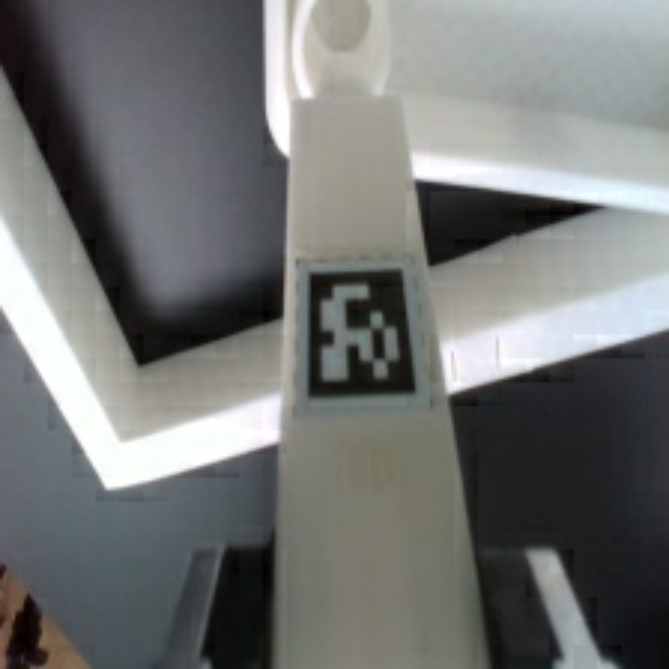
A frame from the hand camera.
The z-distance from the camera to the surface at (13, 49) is 189 mm.
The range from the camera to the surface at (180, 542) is 338 mm.
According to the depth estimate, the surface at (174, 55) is 191 mm from the camera.
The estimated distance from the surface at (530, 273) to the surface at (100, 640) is 378 mm.
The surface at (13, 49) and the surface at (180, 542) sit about 211 mm from each other.
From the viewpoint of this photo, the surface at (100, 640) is 399 mm away.
